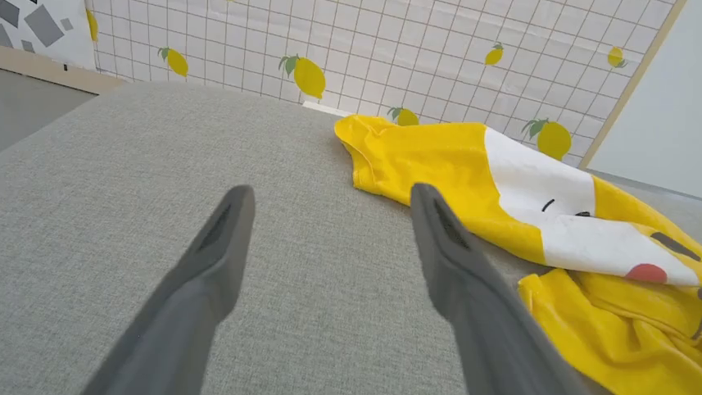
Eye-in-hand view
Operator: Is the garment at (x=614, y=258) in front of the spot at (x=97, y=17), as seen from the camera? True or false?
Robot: True.
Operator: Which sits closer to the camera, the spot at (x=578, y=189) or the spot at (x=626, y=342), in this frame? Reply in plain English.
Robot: The spot at (x=626, y=342), it seems.
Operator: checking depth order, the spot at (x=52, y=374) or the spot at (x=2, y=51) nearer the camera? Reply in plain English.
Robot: Going with the spot at (x=52, y=374).
